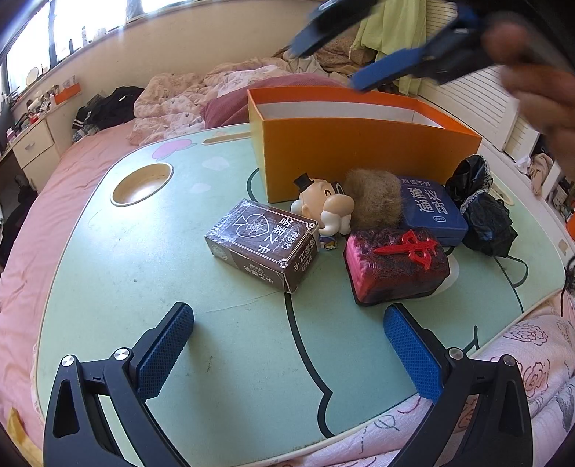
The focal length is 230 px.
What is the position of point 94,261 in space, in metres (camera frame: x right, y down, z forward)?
(-0.155, 0.021, 0.128)

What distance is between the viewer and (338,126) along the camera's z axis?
12.7cm

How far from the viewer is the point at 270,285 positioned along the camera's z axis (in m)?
0.12

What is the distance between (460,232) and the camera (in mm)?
126

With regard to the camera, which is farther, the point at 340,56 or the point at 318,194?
the point at 340,56

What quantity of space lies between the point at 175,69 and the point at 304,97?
0.91 meters

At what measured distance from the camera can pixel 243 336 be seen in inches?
4.10

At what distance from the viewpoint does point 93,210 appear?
166 mm

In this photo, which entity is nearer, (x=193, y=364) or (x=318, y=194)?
(x=193, y=364)

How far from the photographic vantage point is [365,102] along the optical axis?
0.21m

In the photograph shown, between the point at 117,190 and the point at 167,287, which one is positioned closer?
the point at 167,287

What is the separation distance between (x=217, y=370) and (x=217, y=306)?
36mm

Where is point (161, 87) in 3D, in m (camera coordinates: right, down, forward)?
(-0.528, -0.634, 0.691)

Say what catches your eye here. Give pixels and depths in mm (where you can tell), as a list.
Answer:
- blue tin (432, 210): 133 mm
- floral blanket (548, 365)
- green lap table (142, 259): 132 mm
- red mahjong-tile block (395, 265): 101 mm
- brown fur ball (375, 199): 124 mm
- brown card box (265, 243): 115 mm

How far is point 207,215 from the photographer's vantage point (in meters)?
0.16

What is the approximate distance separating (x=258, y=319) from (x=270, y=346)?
0.02 meters

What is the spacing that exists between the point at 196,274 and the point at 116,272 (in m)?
0.07

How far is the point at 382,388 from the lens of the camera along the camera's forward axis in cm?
8.6
